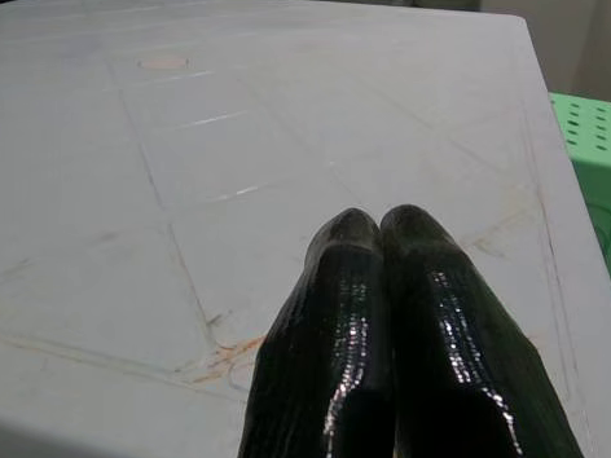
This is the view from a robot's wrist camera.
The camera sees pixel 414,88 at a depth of 0.47 metres.
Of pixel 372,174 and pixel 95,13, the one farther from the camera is pixel 95,13.
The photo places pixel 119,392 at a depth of 0.20 metres.
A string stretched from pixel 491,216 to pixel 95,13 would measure 0.75 metres.
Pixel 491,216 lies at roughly 0.29 metres from the camera.
